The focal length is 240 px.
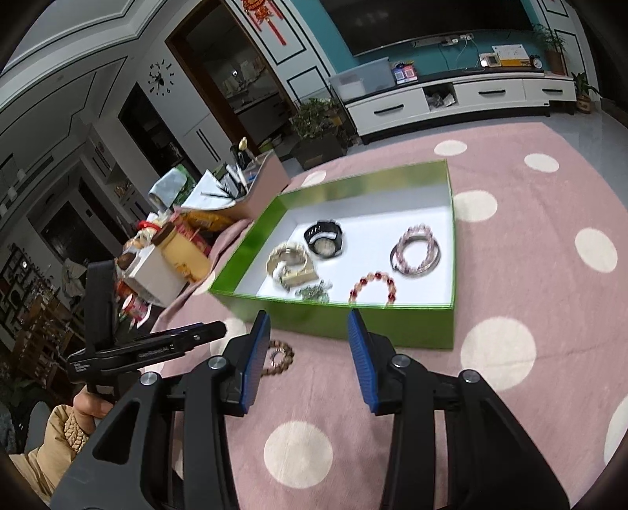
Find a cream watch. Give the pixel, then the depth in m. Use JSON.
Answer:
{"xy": [290, 261], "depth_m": 0.349}

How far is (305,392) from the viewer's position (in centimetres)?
21.0

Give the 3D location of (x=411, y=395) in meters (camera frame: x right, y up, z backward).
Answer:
(0.031, -0.044, -0.061)

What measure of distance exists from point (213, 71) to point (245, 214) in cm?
427.3

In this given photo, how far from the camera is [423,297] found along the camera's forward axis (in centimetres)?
22.2

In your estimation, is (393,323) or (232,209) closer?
(393,323)

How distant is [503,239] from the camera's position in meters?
0.211

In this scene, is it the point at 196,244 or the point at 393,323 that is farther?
the point at 196,244

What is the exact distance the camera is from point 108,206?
3384 mm

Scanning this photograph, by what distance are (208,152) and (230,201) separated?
8.663 feet

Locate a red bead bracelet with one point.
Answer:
(373,288)

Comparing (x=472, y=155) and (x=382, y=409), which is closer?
(x=382, y=409)

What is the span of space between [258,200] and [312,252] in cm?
27.4

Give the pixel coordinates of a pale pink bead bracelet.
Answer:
[415,250]

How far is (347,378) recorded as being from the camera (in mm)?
203

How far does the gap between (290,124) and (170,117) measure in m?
1.920

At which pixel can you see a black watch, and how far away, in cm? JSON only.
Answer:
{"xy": [324, 239], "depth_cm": 31.7}

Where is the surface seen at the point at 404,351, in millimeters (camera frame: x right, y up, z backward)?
(85, -87, -194)

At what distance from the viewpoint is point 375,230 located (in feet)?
1.073

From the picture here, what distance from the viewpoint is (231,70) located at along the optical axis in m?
3.136

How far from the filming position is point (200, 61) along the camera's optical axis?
1923 millimetres
